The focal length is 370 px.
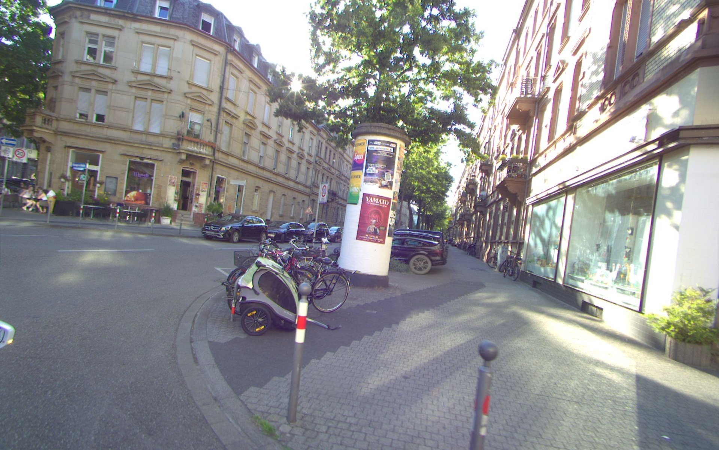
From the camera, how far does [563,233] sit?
11.2 meters

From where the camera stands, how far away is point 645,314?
255 inches

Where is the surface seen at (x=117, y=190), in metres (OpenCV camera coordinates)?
(-15.70, -2.75, 23.82)

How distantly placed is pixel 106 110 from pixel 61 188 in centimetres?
558

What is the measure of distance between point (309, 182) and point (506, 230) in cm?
2801

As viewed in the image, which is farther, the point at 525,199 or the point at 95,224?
the point at 95,224

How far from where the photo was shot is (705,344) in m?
5.21

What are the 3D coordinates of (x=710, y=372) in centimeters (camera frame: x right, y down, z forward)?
(481, 182, 508)

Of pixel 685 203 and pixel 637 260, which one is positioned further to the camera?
pixel 637 260

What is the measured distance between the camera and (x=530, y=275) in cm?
1434

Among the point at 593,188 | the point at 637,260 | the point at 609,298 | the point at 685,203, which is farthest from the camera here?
the point at 593,188

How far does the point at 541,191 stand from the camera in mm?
14441

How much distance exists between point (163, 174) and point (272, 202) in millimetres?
13138

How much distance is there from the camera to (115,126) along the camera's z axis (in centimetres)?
2371

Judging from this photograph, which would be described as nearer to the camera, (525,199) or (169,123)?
(525,199)

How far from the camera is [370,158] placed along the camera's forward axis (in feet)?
32.0

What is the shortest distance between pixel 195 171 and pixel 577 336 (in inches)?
981

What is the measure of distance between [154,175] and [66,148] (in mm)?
5483

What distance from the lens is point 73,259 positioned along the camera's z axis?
8.43m

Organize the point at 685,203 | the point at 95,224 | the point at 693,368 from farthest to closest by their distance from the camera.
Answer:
1. the point at 95,224
2. the point at 685,203
3. the point at 693,368

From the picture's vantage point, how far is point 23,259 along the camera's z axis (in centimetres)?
765

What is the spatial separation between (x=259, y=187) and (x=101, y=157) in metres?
12.1

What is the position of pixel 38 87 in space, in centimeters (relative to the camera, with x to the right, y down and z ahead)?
(-2439, -1072, 2791)
